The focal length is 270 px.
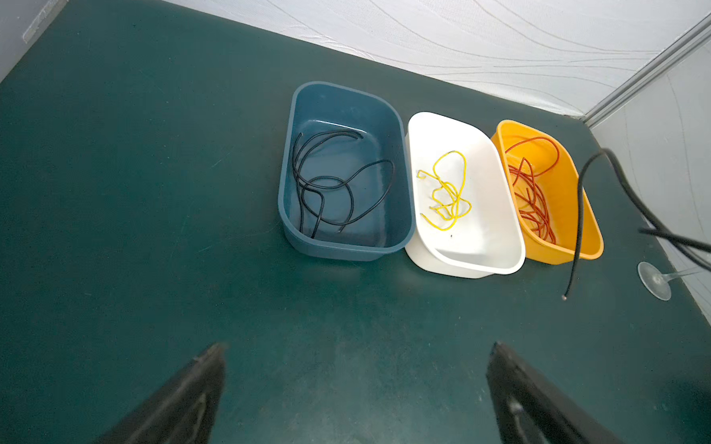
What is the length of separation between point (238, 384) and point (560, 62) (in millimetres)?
849

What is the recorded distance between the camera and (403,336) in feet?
1.086

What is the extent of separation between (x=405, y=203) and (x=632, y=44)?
70.1 centimetres

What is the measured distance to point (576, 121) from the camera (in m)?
0.716

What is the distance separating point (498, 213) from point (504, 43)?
0.399 meters

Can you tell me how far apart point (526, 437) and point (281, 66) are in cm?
53.9

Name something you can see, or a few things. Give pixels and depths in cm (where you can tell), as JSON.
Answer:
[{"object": "yellow cable", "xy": [448, 194]}, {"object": "orange bin", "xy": [590, 243], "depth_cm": 43.0}, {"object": "blue bin", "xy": [292, 226]}, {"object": "white bin", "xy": [465, 268], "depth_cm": 32.1}]

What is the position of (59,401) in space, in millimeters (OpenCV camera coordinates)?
(-241, 136, 224)

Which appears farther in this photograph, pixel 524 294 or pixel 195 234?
pixel 524 294

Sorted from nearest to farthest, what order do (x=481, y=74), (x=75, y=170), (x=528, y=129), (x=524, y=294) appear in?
1. (x=75, y=170)
2. (x=524, y=294)
3. (x=528, y=129)
4. (x=481, y=74)

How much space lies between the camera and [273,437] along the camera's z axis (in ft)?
0.840

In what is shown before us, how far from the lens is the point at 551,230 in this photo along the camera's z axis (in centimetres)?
48.9

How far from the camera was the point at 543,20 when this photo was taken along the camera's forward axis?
20.88 inches

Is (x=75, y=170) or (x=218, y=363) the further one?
(x=75, y=170)

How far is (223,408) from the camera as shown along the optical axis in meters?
0.254

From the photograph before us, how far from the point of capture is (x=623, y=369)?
1.333ft

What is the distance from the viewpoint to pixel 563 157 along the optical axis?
50.7 cm

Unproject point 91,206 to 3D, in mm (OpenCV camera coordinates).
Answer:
(-287, -16, 289)
